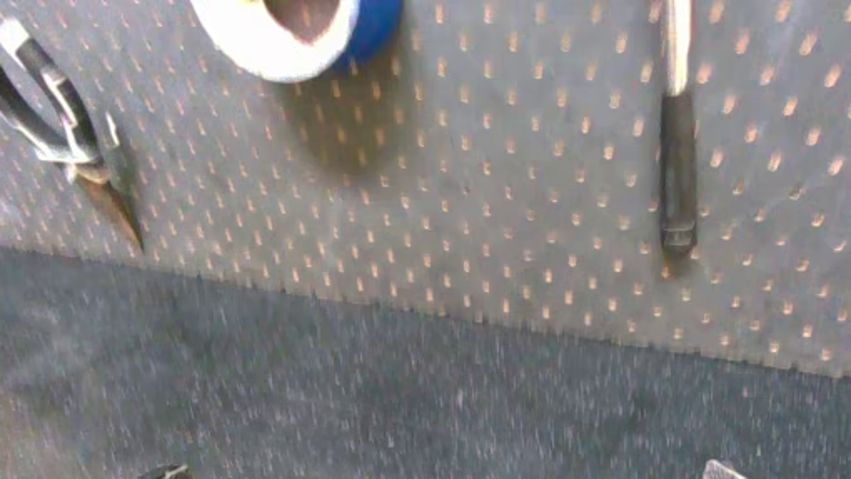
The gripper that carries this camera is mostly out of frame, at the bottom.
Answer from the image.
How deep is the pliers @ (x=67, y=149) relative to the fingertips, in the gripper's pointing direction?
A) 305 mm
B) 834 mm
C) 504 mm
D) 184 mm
A
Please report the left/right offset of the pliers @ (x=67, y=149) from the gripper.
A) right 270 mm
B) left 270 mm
B
